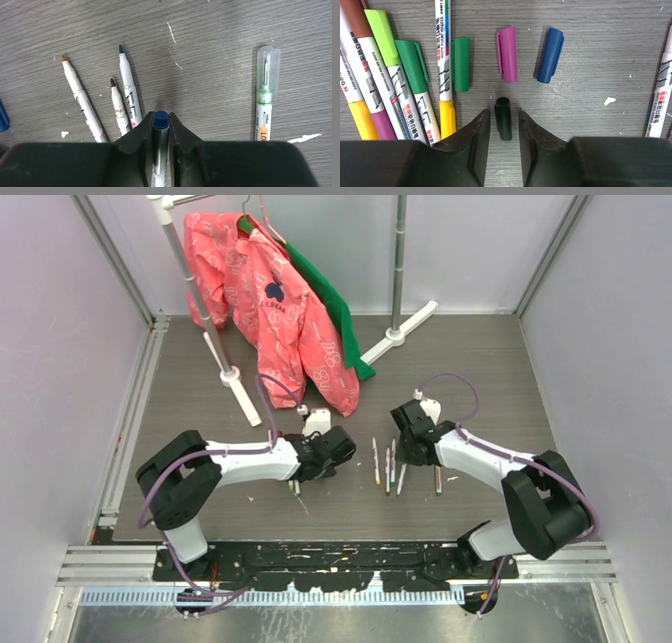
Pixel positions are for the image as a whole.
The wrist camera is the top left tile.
From this vantage point, how far off is point column 137, row 80? Reply in plain English.
=> The depth of point column 137, row 80 is 147mm.
How far from point column 137, row 80 is point column 158, row 83? Reply in plain English.
=> As the crow flies, point column 158, row 83 to point column 137, row 80 is 19mm.
Given point column 121, row 8 and point column 146, row 98, return the one closer to the camera. Reply in plain English.
=> When point column 121, row 8 and point column 146, row 98 are compared by distance to the camera, the closer is point column 121, row 8.
Quick check: how far is point column 121, row 8 from point column 253, row 110? Reply in plain English.
=> Going straight from point column 121, row 8 to point column 253, row 110 covers 136mm.
Give me the depth of point column 253, row 110. Reply in plain English.
=> Seen from the camera, point column 253, row 110 lies at a depth of 146mm.
What's the depth to point column 158, row 83? Reply in plain English.
=> Along the camera's viewing axis, point column 158, row 83 is 146mm out.
